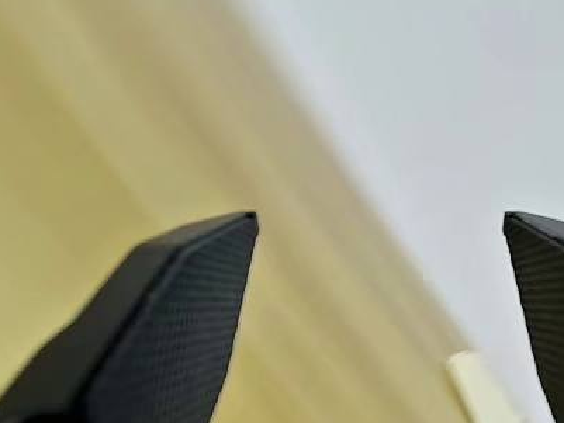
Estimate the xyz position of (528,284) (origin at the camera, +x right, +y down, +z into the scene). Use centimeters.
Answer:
(5.0, 1.5, 8.3)

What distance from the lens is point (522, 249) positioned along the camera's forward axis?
0.084 m

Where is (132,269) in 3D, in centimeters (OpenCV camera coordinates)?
(-2.3, 0.9, 7.0)

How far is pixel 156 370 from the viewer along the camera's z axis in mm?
66

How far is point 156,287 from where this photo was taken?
6.6cm

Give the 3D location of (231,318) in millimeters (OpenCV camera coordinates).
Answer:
(-10, 22, 92)

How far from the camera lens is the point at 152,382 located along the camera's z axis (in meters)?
0.065

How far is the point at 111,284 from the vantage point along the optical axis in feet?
0.223

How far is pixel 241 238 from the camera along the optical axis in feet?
0.310

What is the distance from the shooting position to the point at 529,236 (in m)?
0.079

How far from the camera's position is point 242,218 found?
0.097m

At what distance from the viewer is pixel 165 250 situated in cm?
7.2
